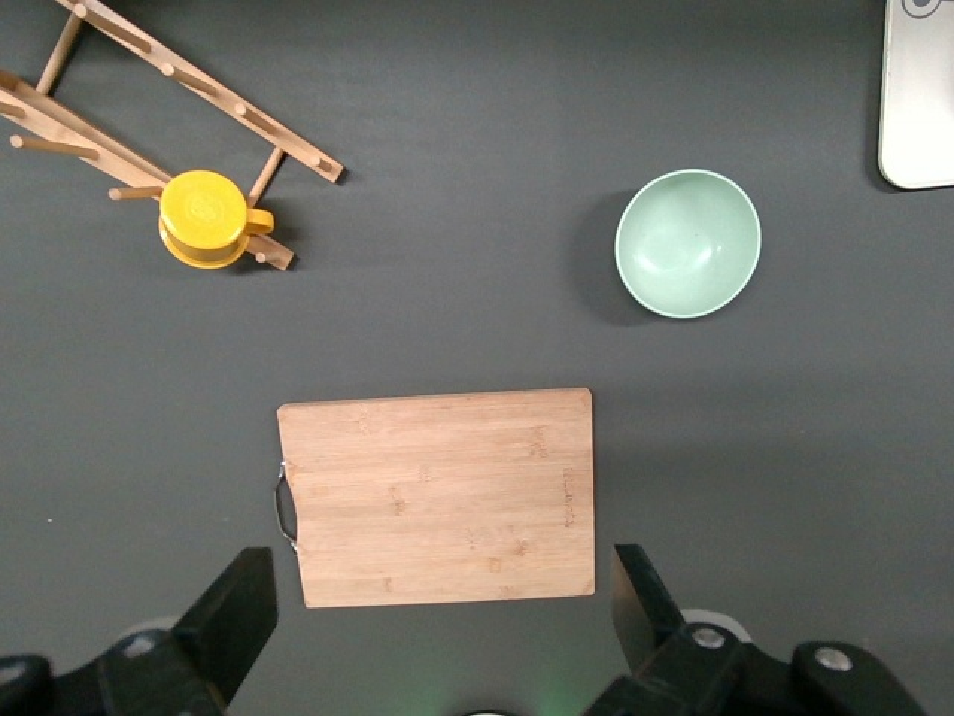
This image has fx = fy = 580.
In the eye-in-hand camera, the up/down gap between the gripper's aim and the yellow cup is 6 inches up.
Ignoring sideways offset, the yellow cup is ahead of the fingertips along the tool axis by 13 inches.
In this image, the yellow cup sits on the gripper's left.
